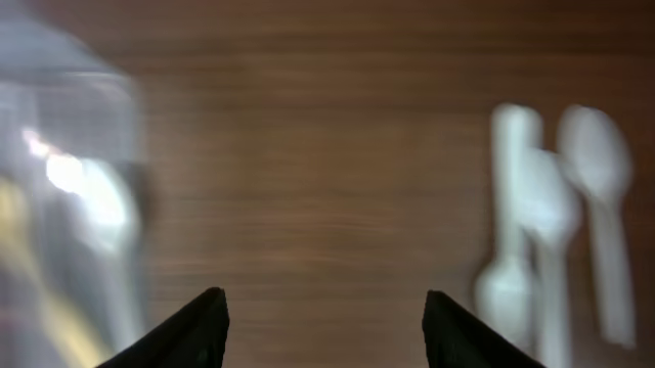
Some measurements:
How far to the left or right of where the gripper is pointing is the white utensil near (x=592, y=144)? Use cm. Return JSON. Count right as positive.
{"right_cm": 18.9}
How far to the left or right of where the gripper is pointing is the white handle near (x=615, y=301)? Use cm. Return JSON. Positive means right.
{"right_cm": 20.9}
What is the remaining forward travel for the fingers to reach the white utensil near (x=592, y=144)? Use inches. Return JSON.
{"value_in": 6.0}
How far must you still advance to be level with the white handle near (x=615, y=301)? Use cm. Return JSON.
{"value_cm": 11.0}
